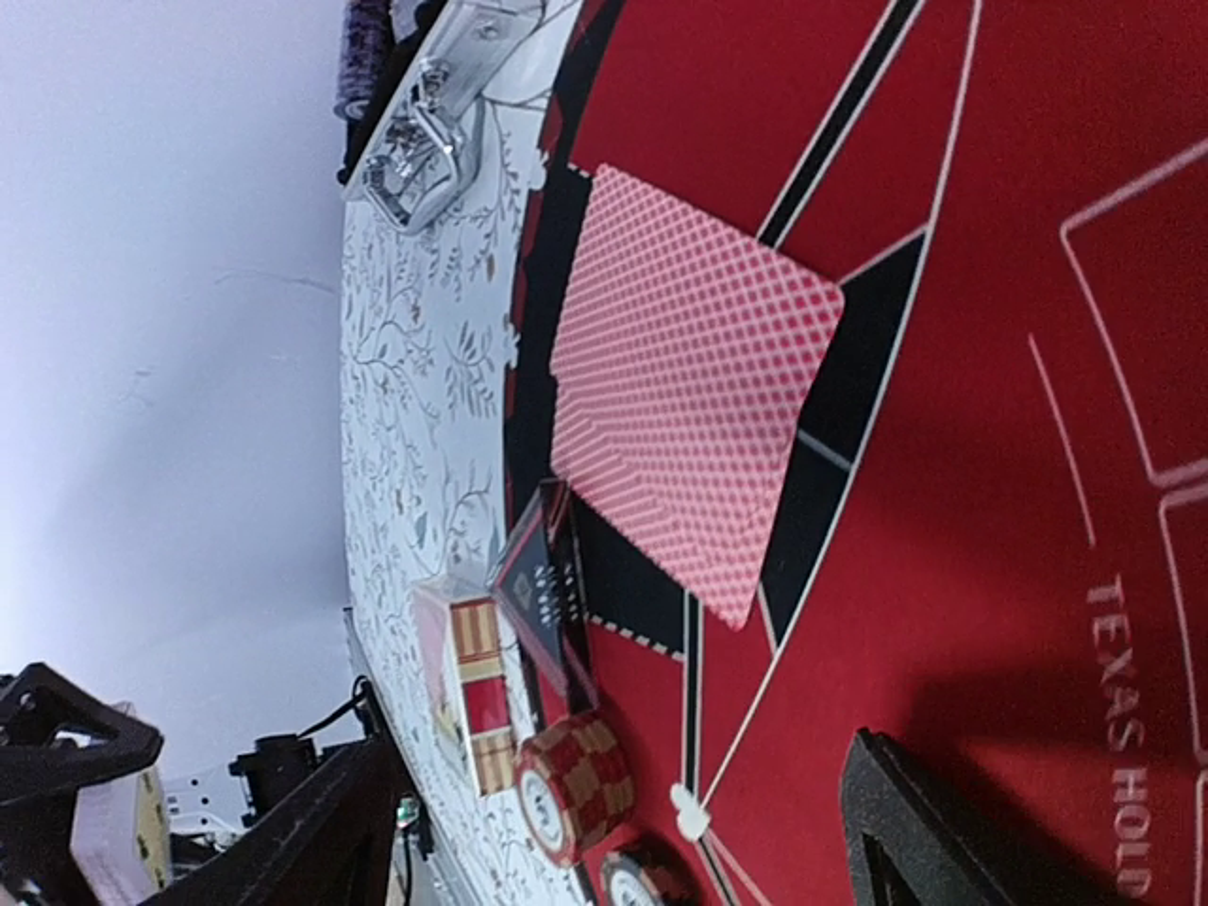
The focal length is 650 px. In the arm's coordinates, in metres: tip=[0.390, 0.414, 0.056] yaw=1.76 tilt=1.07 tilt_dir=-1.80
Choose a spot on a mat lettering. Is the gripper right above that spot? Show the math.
Mat lettering: at (1133, 737)
Where the gripper would land: (800, 706)
Gap right in the image ≈ 0.063 m
Gap up in the image ≈ 0.015 m, after correcting for the viewing angle (in raw pixels, the point is below the landing spot)
Image right, in the arm's axes = (cos(yaw), sin(yaw)) = (cos(1.76), sin(1.76)) = (-0.188, 0.982)
Image up, in the arm's axes = (-sin(yaw), cos(yaw)) = (-0.982, -0.188)
Move = gap right * image right + gap up * image up = 0.063 * (-0.188, 0.982) + 0.015 * (-0.982, -0.188) = (-0.027, 0.059) m
Goal = tip + move = (0.390, 0.414) + (-0.027, 0.059) = (0.363, 0.473) m
Distance to move = sqrt((-0.027)^2 + 0.059^2) = 0.065 m
Lined up (within 0.02 m)? 0.065 >= 0.02, so no
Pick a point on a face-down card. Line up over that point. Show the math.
Face-down card: at (689, 378)
Where the gripper would land: (800, 706)
Gap right in the image ≈ -0.032 m
Gap up in the image ≈ 0.064 m
Image right, in the arm's axes = (cos(yaw), sin(yaw)) = (cos(1.76), sin(1.76)) = (-0.188, 0.982)
Image up, in the arm's axes = (-sin(yaw), cos(yaw)) = (-0.982, -0.188)
Move = gap right * image right + gap up * image up = -0.032 * (-0.188, 0.982) + 0.064 * (-0.982, -0.188) = (-0.057, -0.043) m
Goal = tip + move = (0.390, 0.414) + (-0.057, -0.043) = (0.333, 0.371) m
Distance to move = sqrt((-0.057)^2 + (-0.043)^2) = 0.071 m
Lined up to begin with (within 0.02 m)? 0.071 >= 0.02, so no
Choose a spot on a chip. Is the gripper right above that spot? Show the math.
Chip: at (642, 878)
Where the gripper would land: (800, 706)
Gap right in the image ≈ -0.042 m
Gap up in the image ≈ -0.070 m
Image right, in the arm's axes = (cos(yaw), sin(yaw)) = (cos(1.76), sin(1.76)) = (-0.188, 0.982)
Image up, in the arm's axes = (-sin(yaw), cos(yaw)) = (-0.982, -0.188)
Move = gap right * image right + gap up * image up = -0.042 * (-0.188, 0.982) + (-0.070) * (-0.982, -0.188) = (0.077, -0.028) m
Goal = tip + move = (0.390, 0.414) + (0.077, -0.028) = (0.467, 0.386) m
Distance to move = sqrt(0.077^2 + (-0.028)^2) = 0.082 m
Lined up (within 0.02 m)? 0.082 >= 0.02, so no
